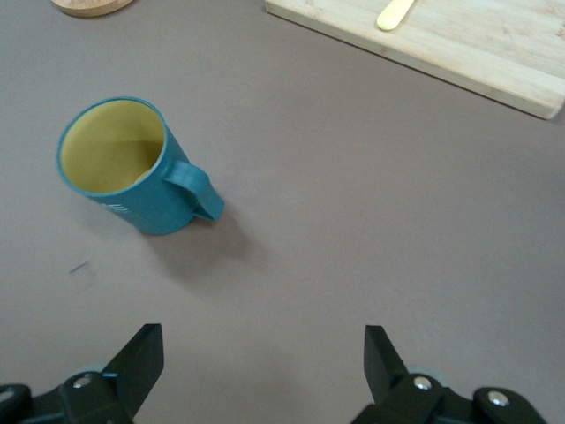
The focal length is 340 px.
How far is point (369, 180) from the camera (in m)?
0.321
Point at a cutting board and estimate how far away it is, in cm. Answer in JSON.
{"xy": [499, 49], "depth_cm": 34.4}
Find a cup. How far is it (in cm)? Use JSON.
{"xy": [120, 156], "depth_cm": 29.8}
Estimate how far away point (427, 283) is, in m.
0.283
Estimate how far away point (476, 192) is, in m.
0.308
